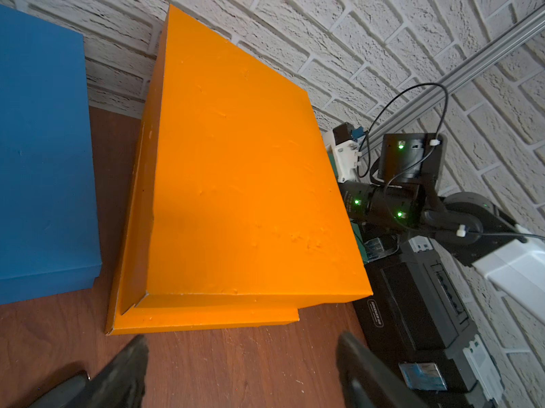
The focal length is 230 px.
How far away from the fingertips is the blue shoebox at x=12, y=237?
Around 24.0 centimeters.
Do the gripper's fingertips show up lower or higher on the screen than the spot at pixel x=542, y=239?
Lower.
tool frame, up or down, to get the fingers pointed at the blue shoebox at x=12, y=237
Down.
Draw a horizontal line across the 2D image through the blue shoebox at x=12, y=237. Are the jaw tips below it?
Yes.
